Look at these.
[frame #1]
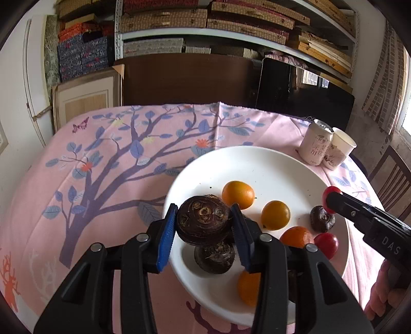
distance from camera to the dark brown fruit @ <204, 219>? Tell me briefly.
Roughly 10.2 centimeters from the viewpoint.
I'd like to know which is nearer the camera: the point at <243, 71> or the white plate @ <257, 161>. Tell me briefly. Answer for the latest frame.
The white plate @ <257, 161> is closer to the camera.
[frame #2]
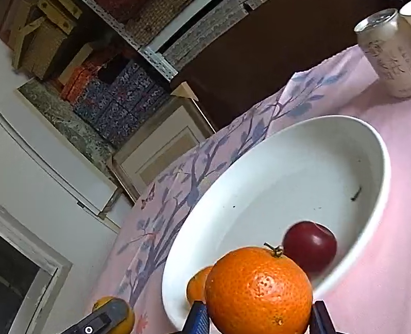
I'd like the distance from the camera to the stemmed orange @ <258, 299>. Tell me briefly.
Around 10.2 centimeters.
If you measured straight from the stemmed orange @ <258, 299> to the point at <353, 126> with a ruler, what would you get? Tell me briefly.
It comes to 22.7 centimeters.
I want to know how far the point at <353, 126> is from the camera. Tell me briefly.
The camera is 27.5 centimeters from the point at <353, 126>.
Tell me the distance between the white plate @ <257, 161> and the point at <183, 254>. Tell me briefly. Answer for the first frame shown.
They're about 18.5 centimeters apart.
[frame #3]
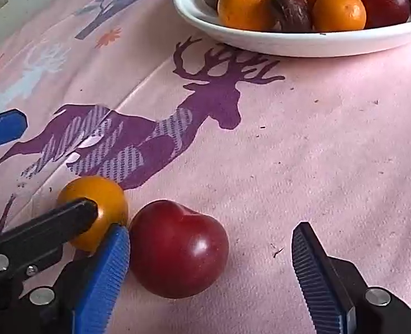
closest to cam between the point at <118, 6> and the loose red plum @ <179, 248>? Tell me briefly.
Going with the loose red plum @ <179, 248>.
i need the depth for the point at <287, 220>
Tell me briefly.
I'd estimate 15.3 centimeters.
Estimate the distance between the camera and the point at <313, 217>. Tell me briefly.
It's 15.0 centimeters away.
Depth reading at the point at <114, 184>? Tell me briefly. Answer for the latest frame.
About 16.6 centimeters.
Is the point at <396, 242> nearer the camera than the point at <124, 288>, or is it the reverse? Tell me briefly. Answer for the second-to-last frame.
The point at <396, 242> is the nearer one.
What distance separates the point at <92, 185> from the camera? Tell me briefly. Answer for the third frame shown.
Maybe 15.9 centimeters.
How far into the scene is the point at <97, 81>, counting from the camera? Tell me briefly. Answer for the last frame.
28.6 centimeters or so.
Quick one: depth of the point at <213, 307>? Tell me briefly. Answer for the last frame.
It's about 13.6 centimeters away.
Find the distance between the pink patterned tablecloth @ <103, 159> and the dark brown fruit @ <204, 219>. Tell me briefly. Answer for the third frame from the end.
It comes to 24.3 centimeters.
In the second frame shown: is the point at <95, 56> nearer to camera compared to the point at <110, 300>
No.
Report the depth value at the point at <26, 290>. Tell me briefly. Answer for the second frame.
Maybe 140.8 centimeters.
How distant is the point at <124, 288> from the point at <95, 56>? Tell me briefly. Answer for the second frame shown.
About 147.0 centimeters, straight-line.
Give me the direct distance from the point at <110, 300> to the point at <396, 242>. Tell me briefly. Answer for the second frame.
~21.6 centimeters
